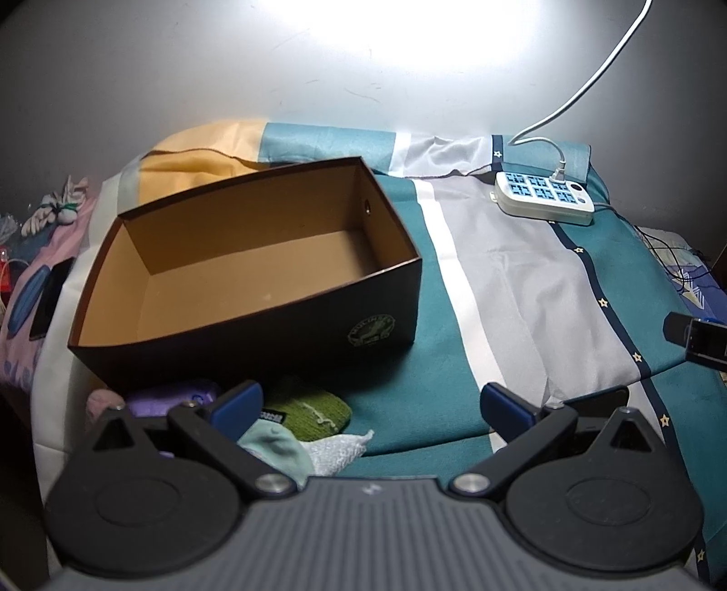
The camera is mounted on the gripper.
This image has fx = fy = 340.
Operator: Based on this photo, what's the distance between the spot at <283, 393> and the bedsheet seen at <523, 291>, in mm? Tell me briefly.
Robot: The distance is about 289 mm.
